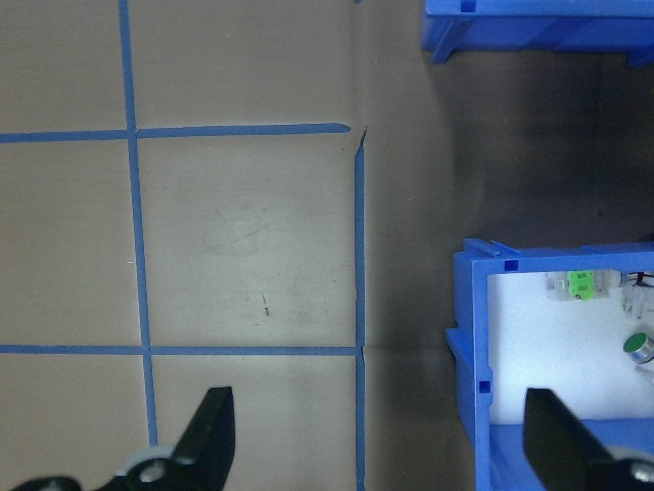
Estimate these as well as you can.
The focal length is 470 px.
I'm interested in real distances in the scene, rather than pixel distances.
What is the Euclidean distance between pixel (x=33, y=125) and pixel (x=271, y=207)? 27 cm
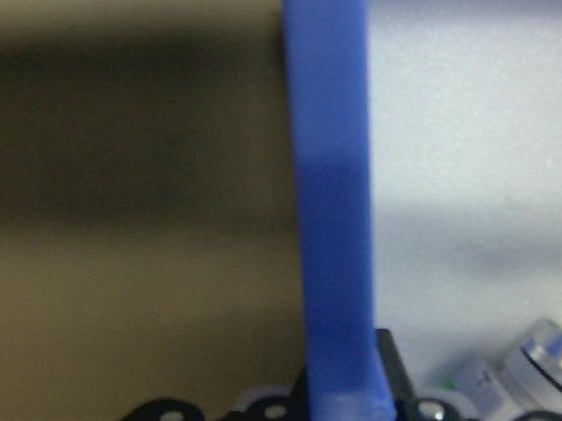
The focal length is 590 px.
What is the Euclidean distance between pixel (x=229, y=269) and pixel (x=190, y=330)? 4 cm
